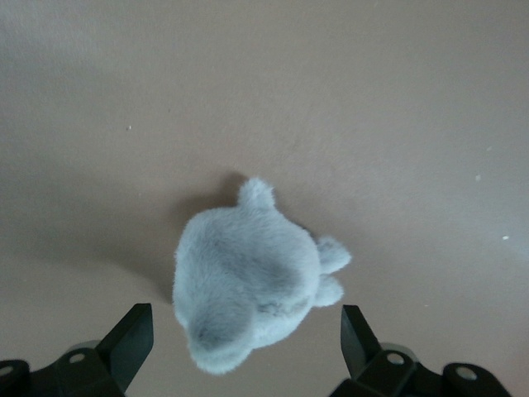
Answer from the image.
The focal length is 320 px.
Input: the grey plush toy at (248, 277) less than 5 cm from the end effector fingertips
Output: yes
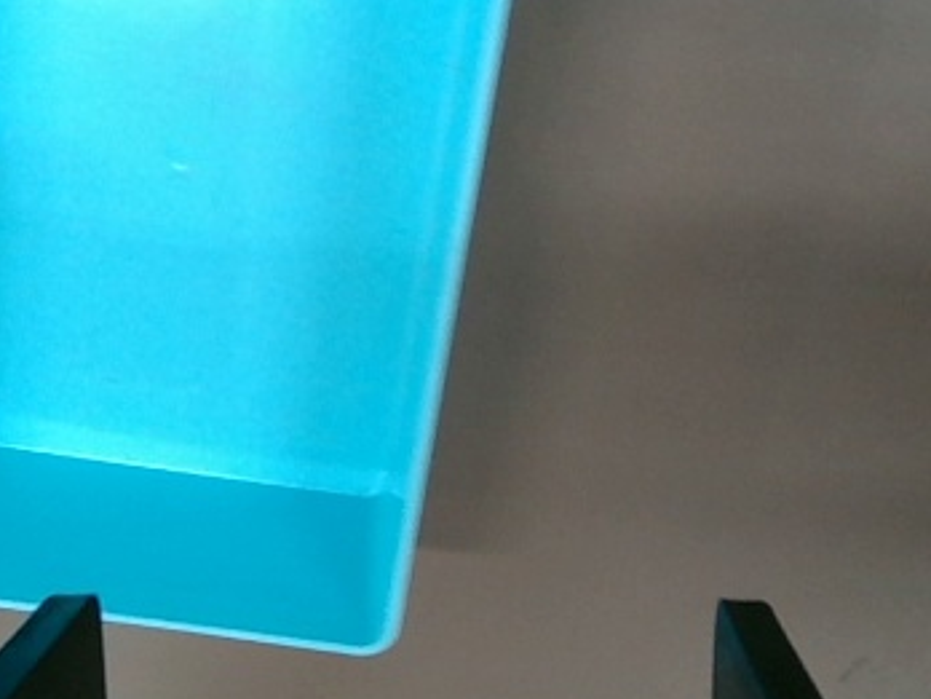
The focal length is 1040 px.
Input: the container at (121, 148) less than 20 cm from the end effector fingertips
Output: no
